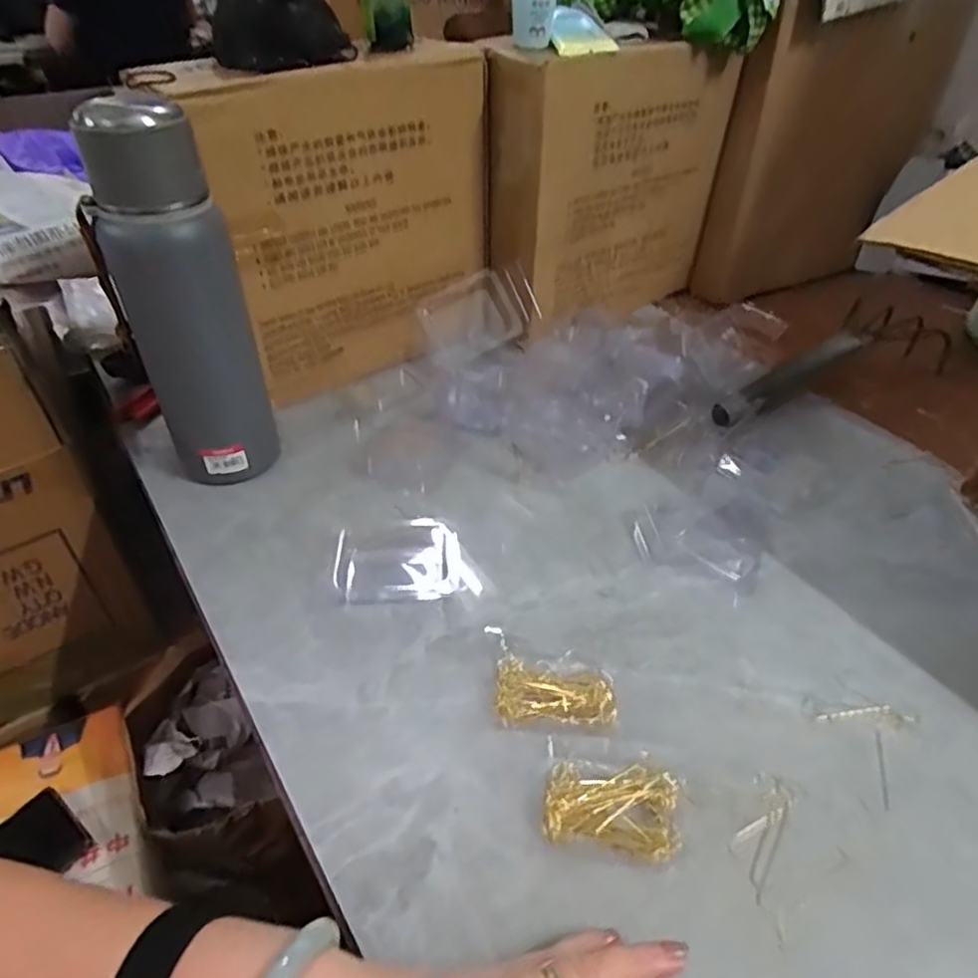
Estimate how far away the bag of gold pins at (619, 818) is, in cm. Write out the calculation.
Opposite edges: (543, 812), (675, 812)
Actual size ~ 7.2 cm
Size in pixels = 675 - 543 = 132 px
Focal length ~ 660 px
Depth = focal length * actual size / size in pixels = 660 * 7.2 / 132 = 36.0 cm
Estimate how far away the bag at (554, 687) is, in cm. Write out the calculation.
Opposite edges: (494, 691), (614, 692)
Actual size ~ 7.4 cm
Size in pixels = sqrt((614 - 494)**2 + (692 - 691)**2) = 120 px
Depth = focal length * actual size / size in pixels = 660 * 7.4 / 120 = 40.7 cm
